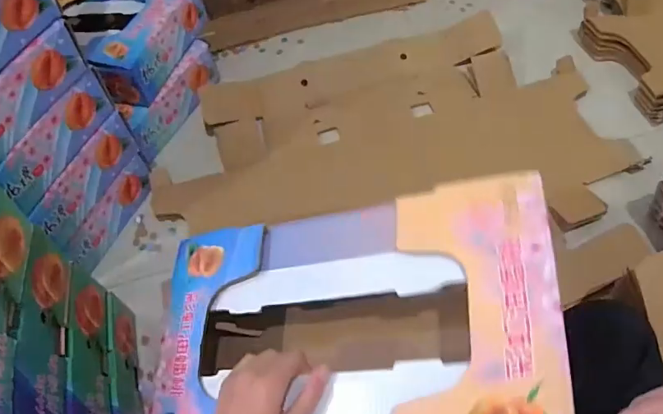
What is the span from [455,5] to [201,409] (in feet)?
3.265

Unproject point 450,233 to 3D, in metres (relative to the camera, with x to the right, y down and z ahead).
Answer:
(0.098, 0.022, 0.409)

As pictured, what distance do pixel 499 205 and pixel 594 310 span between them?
331 millimetres

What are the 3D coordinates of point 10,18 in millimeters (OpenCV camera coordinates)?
(-416, -231, 510)

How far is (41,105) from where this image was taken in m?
0.611

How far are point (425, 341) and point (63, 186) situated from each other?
571 millimetres

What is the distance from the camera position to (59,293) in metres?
0.534

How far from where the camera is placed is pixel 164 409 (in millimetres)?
453

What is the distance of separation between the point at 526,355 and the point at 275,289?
0.236 meters

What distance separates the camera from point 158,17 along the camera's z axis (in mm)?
841

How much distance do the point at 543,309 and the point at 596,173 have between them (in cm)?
55.1

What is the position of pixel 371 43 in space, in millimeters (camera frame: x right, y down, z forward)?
(76, -336, 997)

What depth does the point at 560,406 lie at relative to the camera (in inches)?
11.63

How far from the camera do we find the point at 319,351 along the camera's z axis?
51.6 cm

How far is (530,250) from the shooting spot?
36.9 cm

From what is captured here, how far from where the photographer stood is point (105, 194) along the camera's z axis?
0.783 metres

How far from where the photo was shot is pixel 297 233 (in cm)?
48.8
